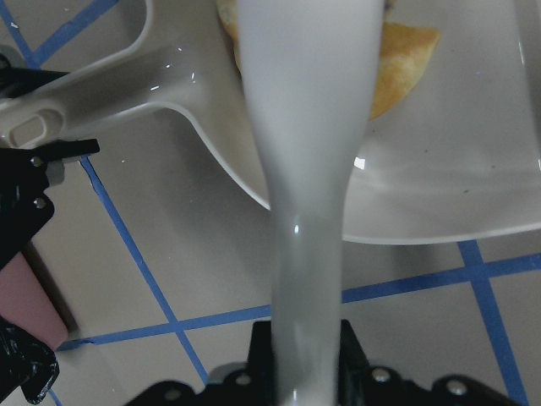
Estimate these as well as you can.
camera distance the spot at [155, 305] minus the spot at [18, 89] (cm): 13.6
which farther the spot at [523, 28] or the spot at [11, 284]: spot at [11, 284]
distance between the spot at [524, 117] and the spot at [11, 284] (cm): 41.0
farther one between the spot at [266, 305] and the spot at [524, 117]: spot at [266, 305]
